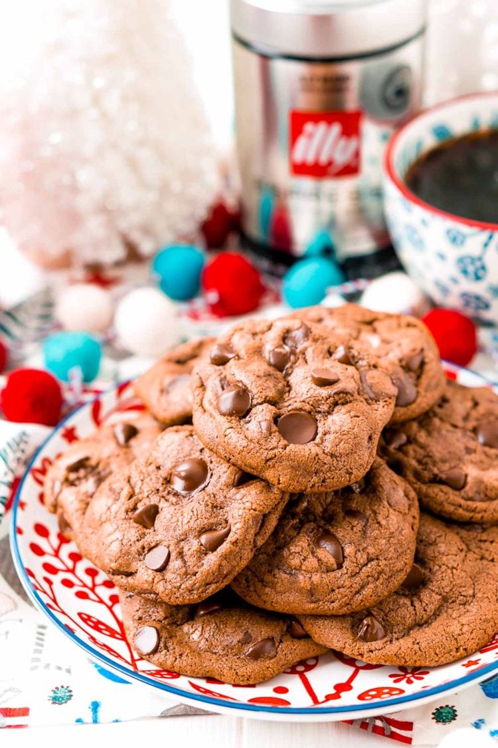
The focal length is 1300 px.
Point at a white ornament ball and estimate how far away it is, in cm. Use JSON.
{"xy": [146, 322], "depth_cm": 54.7}
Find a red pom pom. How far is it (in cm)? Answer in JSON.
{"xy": [232, 285], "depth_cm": 57.0}
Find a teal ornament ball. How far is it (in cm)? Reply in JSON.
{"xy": [310, 281], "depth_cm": 56.8}
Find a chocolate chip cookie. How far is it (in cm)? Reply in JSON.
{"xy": [178, 520], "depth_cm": 41.7}
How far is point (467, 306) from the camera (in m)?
0.551
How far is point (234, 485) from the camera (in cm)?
41.6
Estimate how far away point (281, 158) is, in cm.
57.7
